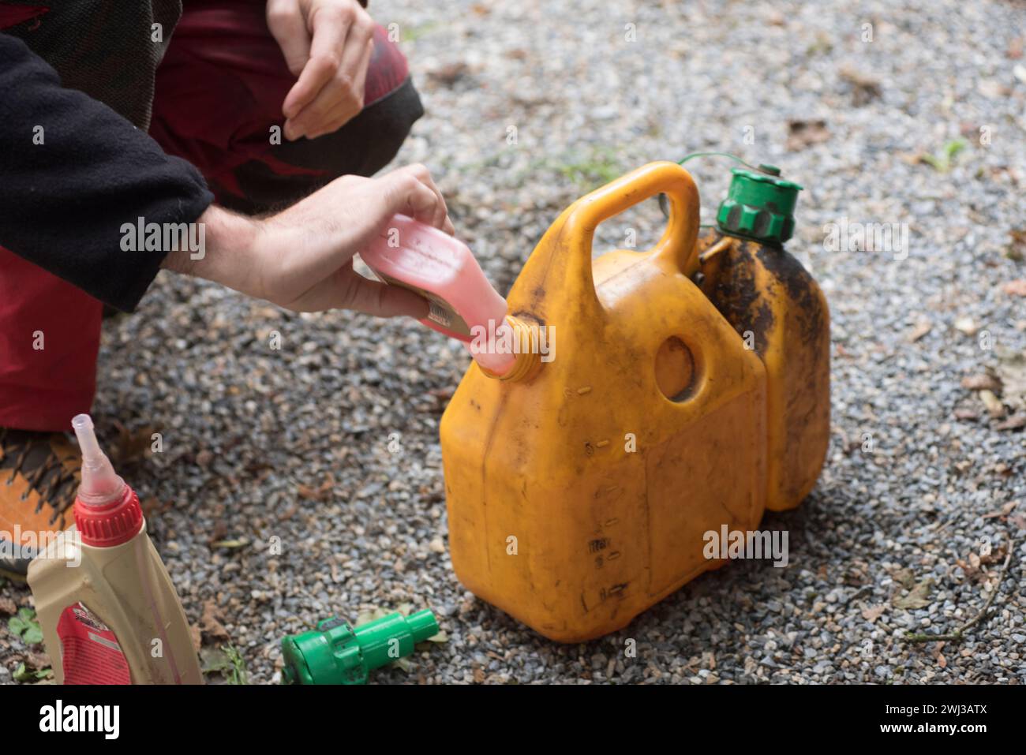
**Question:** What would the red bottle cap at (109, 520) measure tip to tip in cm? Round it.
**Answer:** About 4 cm.

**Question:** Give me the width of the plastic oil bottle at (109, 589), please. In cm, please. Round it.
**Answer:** About 8 cm.

